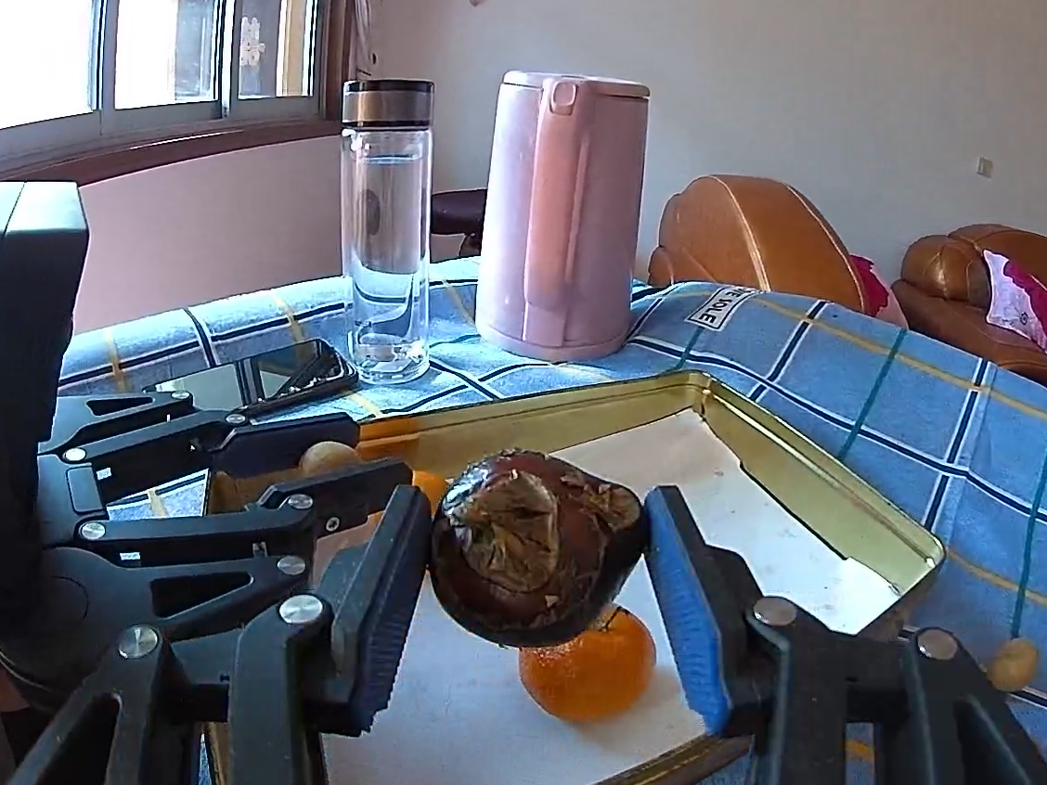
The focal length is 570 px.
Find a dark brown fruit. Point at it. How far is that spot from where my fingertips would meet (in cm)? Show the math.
Where the fingertips would meet: at (538, 510), depth ≈ 12.9 cm
Dark brown fruit: at (538, 541), depth ≈ 10.2 cm
Forward = object depth − fingertip depth = 10.2 − 12.9 = -2.7 cm
Right of the fingertips ≈ 0.0 cm
Down from the fingertips ≈ -0.2 cm
Total distance = √(forward² + right² + down²) = √((-2.7)² + 0.0² + (-0.2)²) = 2.7 cm
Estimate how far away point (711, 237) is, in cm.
149.3
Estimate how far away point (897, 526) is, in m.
0.218
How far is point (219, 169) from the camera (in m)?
1.363
